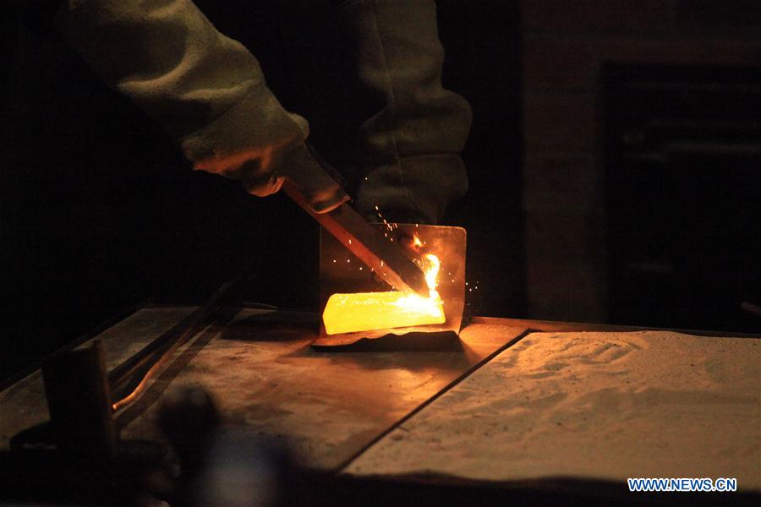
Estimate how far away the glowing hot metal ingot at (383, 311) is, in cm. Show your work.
Edges: (321, 315), (442, 304)
Actual span ≈ 21.6 cm
Apparent span = sqrt((442 - 321)^2 + (315 - 304)^2) = 121 px
Focal length ≈ 2860 px
Distance = focal length * actual span / apparent span = 2860 * 21.6 / 121 = 510.5 cm
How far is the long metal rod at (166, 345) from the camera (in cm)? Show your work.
Edges: (110, 390), (237, 287)
Actual span ≈ 28.4 cm
Apparent span = sqrt((237 - 110)^2 + (390 - 287)^2) = 164 px
Distance = focal length * actual span / apparent span = 2860 * 28.4 / 164 = 495.3 cm
